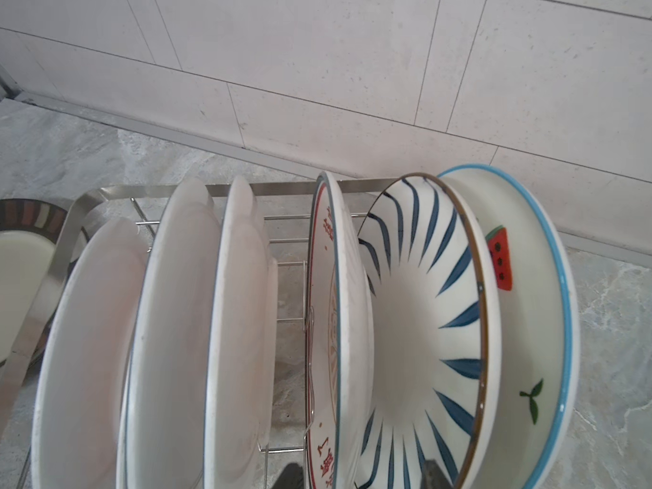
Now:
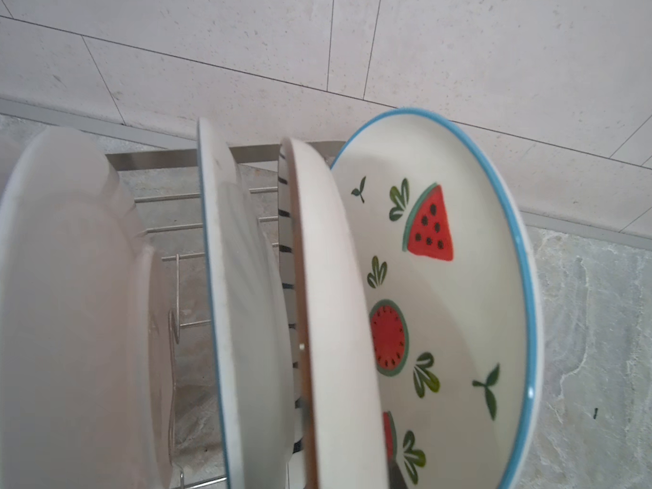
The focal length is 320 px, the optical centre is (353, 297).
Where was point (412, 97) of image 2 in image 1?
[492, 131]
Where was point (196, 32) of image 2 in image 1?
[312, 79]
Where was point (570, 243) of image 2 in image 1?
[650, 278]
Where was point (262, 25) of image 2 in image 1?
[366, 73]
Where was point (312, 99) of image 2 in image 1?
[399, 131]
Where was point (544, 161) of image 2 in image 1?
[625, 194]
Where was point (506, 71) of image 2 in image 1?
[587, 110]
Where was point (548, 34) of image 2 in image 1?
[633, 78]
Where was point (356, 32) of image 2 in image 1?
[445, 78]
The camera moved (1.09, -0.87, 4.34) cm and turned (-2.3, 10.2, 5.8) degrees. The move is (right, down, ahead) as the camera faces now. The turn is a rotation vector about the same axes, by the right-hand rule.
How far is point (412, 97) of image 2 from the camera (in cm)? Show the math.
Same point in image 1: (492, 131)
Lens distortion: small, but non-square pixels can throw off triangulation
Estimated depth ≈ 31.8 cm
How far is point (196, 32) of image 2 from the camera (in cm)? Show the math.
Same point in image 1: (312, 79)
Lens distortion: small, but non-square pixels can throw off triangulation
Estimated depth ≈ 29.1 cm
